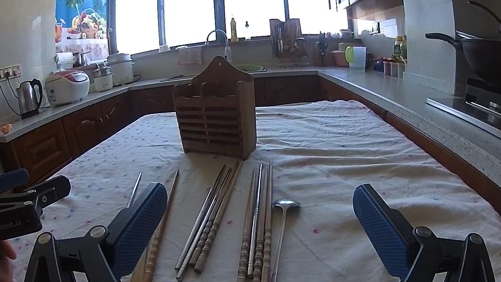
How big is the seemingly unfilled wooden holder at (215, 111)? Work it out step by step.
True size ≈ 19.0 cm
Opposite edges: (212, 59), (216, 154)
Apparent size = √((216 - 212)² + (154 - 59)²) = 95 px
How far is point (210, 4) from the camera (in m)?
2.022
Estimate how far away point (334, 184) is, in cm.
29.7
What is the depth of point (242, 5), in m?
2.007
